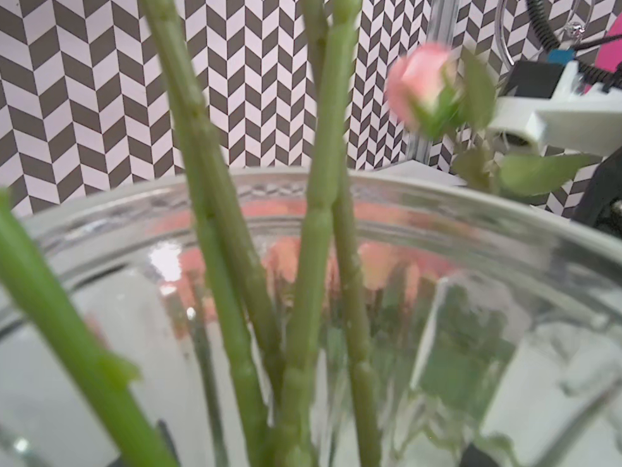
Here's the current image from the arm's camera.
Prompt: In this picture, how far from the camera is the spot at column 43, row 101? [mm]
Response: 365 millimeters

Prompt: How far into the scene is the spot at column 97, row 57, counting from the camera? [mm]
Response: 383 millimeters

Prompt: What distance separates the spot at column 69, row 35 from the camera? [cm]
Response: 35.8 centimeters

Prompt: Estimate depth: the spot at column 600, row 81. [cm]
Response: 23.4 centimeters

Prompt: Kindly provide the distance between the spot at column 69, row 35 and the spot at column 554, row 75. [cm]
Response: 38.6 centimeters

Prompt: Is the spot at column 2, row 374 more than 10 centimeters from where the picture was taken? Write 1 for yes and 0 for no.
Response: 0

